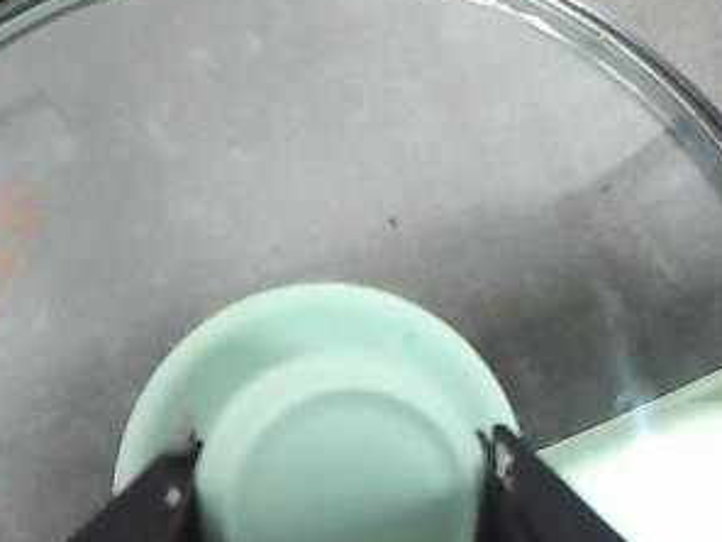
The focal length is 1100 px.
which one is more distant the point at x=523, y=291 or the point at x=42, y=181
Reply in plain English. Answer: Of the point at x=523, y=291 and the point at x=42, y=181, the camera is farther from the point at x=523, y=291.
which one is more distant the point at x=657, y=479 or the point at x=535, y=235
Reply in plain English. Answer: Of the point at x=657, y=479 and the point at x=535, y=235, the camera is farther from the point at x=535, y=235.
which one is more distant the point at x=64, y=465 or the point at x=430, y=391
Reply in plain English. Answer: Of the point at x=64, y=465 and the point at x=430, y=391, the camera is farther from the point at x=64, y=465.
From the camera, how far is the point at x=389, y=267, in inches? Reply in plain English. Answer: The point at x=389, y=267 has a depth from the camera of 14.3 inches.
